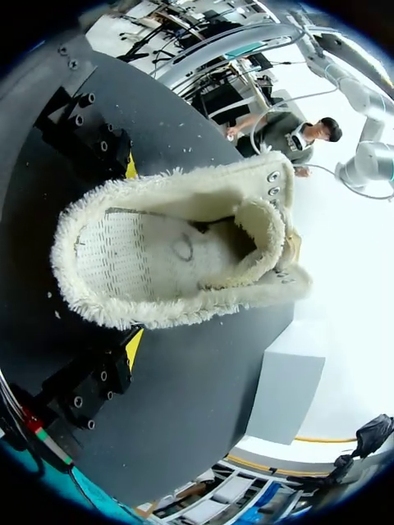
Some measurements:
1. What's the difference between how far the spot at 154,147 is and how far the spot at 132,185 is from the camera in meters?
0.057
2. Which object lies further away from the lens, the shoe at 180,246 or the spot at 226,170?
shoe at 180,246
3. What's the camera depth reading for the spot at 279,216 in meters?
0.097
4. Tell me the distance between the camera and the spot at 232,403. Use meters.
0.225
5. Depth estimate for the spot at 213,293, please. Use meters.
0.086
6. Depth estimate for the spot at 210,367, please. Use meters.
0.180
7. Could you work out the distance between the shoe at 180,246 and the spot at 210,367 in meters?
0.146
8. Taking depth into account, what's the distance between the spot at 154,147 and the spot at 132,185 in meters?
0.089
